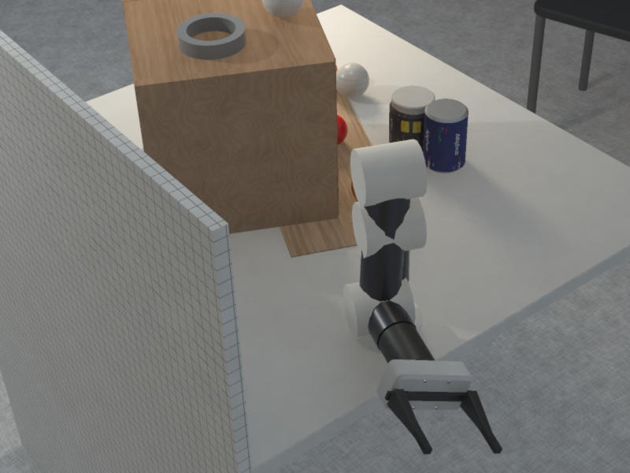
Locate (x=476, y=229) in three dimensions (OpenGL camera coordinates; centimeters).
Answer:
(26.1, 1.1, -182.8)

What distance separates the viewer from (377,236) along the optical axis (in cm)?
148.4

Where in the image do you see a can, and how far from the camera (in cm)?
(445, 135), 190.2 cm

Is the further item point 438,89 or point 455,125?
point 438,89

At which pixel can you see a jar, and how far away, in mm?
[409,113], 1952 mm

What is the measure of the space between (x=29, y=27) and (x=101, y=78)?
0.50 meters

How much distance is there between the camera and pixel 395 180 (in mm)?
1443

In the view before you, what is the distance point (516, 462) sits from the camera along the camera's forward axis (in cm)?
245.3

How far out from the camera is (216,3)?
1838mm

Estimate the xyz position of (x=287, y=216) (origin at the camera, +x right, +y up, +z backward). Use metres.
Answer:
(-0.046, 0.033, -1.835)

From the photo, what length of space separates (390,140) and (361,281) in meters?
0.53

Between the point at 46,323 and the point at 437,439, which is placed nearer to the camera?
the point at 46,323

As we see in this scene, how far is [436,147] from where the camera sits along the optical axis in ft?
6.31

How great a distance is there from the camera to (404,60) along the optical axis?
2.27m

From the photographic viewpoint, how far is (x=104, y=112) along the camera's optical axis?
214.5cm

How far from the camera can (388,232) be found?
4.873ft

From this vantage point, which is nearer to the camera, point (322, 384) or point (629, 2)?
point (322, 384)

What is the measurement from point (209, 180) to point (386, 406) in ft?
1.72

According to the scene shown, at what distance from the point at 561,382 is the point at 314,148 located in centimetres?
115.1
